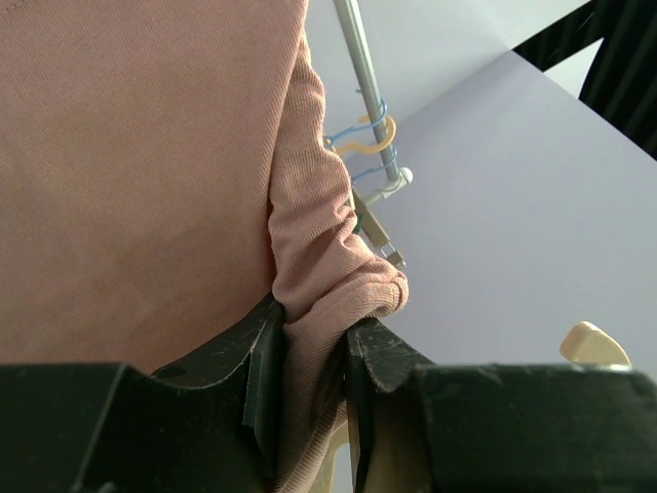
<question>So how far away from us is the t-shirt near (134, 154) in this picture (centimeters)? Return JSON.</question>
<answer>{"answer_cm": 12.0}</answer>
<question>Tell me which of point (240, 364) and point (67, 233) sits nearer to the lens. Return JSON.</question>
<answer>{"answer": "point (240, 364)"}</answer>
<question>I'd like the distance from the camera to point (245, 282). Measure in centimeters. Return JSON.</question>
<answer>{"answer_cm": 13.8}</answer>
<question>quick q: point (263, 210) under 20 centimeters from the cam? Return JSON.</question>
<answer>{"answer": true}</answer>
